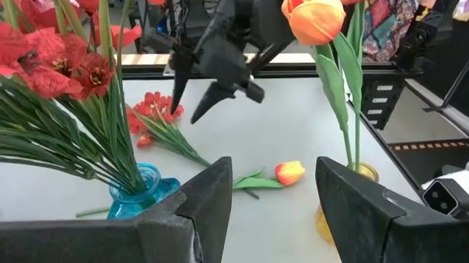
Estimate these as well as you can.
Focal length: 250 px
Input: The red spray at <159, 119>: still ahead of the fingertips after they advance 200 millimetres in the direction they face? (Y/N)
Output: Y
Input: In the photo, does the red spray at <159, 119> appear to the left of the hand? (Y/N)
Output: Y
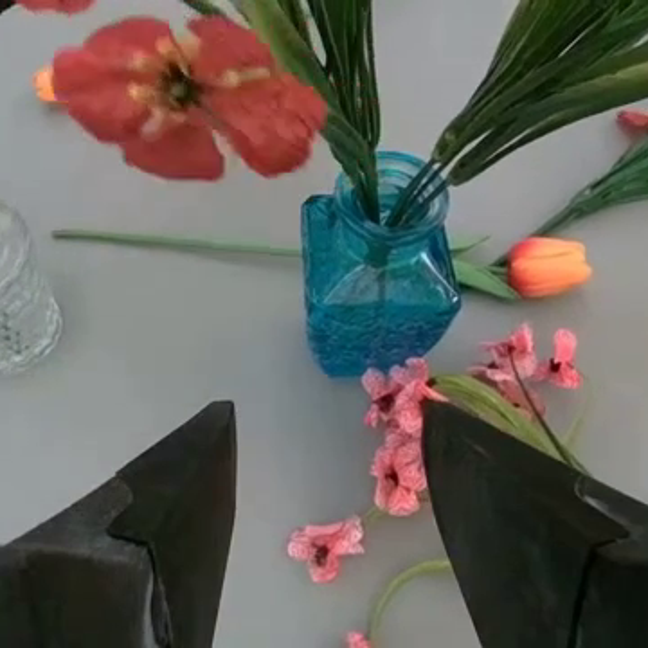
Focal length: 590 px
Input: The blue vase: still ahead of the fingertips after they advance 300 millimetres in the direction they face? (Y/N)
Output: N
Input: In the photo, does the blue vase appear to the left of the hand? (Y/N)
Output: N
